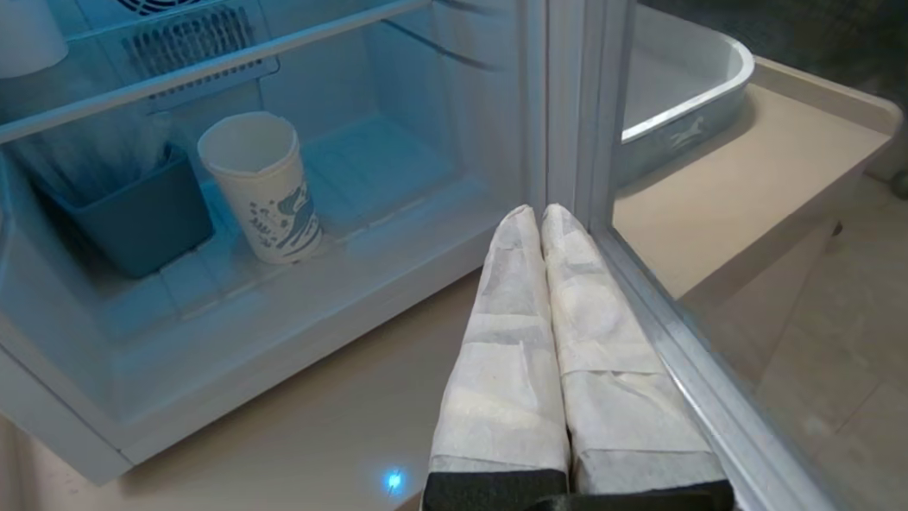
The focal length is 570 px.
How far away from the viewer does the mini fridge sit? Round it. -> 38 centimeters.
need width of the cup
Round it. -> 6 centimeters.
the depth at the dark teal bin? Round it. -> 42 centimeters.
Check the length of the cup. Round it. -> 12 centimeters.
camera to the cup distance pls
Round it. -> 38 centimeters.
